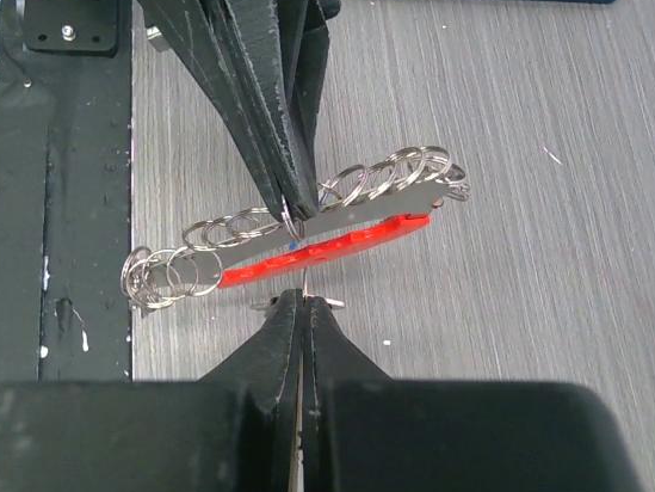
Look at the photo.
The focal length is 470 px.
### Camera distance of point [461, 360]?
(A) 62 centimetres
(B) 23 centimetres
(C) 37 centimetres
(C) 37 centimetres

### what depth is point [233, 111] at
(A) 21 centimetres
(B) 43 centimetres
(C) 14 centimetres
(D) 30 centimetres
(C) 14 centimetres

### So how far away from us is point [532, 158] in this picture?
(A) 24 centimetres
(B) 44 centimetres
(C) 13 centimetres
(B) 44 centimetres

### What's the distance from my viewpoint to point [635, 178]?
(A) 84 centimetres
(B) 45 centimetres
(C) 24 centimetres
(D) 156 centimetres
(B) 45 centimetres

### Point [96, 178] or point [579, 26], which one's closer?
(A) point [579, 26]
(B) point [96, 178]
(B) point [96, 178]

### Say the depth of point [360, 55].
(A) 42 centimetres
(B) 72 centimetres
(C) 206 centimetres
(D) 122 centimetres
(A) 42 centimetres

